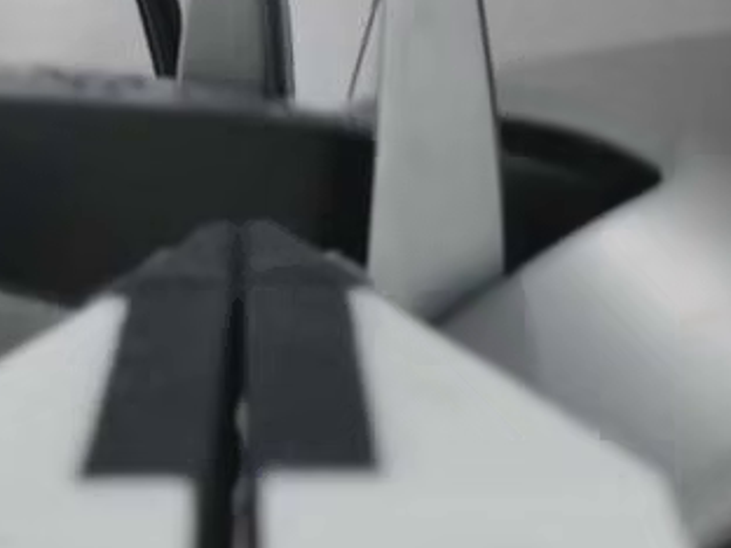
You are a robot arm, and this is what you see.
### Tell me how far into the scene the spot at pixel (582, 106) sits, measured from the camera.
316 mm

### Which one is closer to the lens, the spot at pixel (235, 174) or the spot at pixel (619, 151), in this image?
the spot at pixel (235, 174)

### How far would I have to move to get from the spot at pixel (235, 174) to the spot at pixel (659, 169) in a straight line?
78 mm

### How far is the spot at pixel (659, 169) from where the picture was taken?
271 mm

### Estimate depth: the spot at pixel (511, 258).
258 mm

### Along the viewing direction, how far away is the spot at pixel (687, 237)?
240 mm

